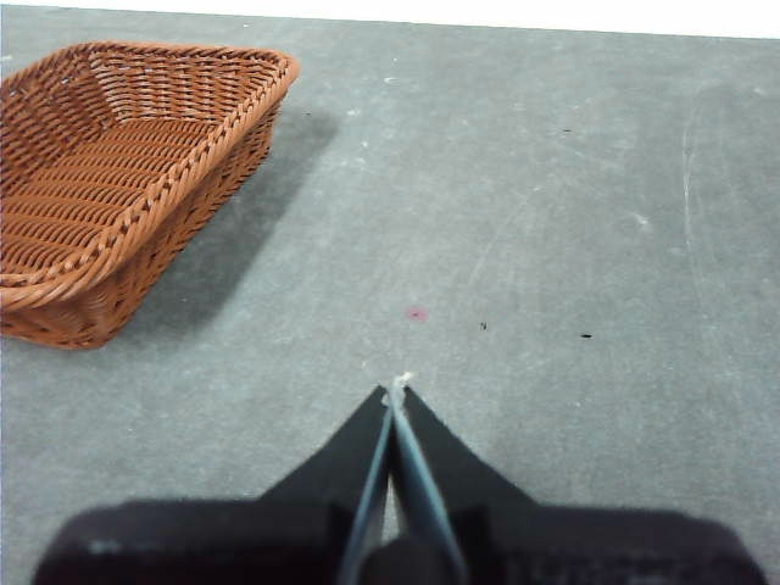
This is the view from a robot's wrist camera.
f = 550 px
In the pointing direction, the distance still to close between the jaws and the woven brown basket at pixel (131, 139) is 329 millimetres.
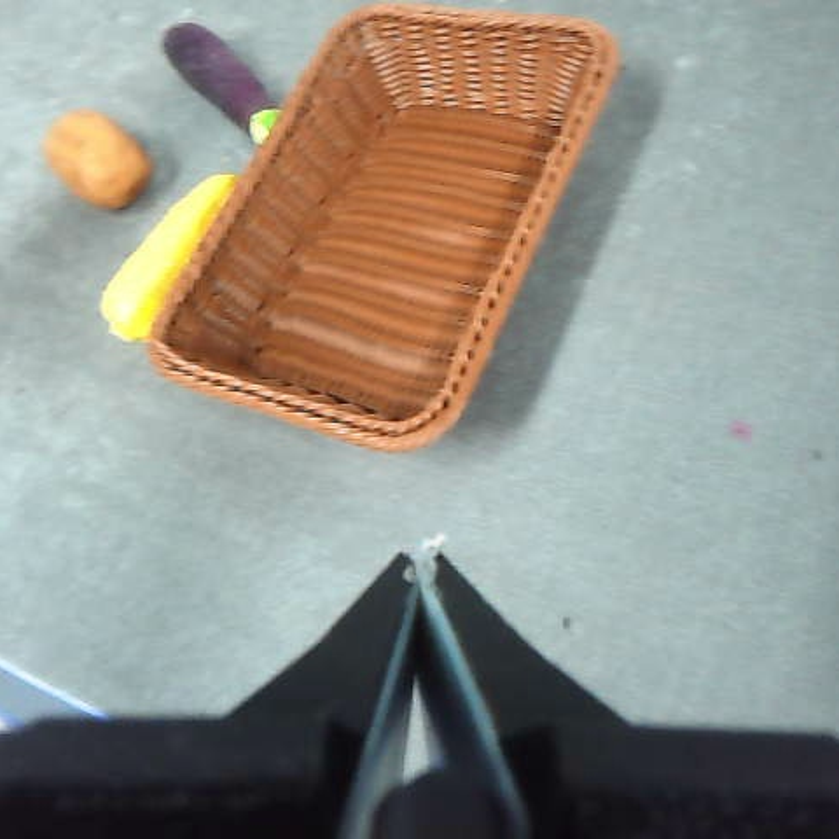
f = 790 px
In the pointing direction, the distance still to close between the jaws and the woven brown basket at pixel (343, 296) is 380 millimetres.
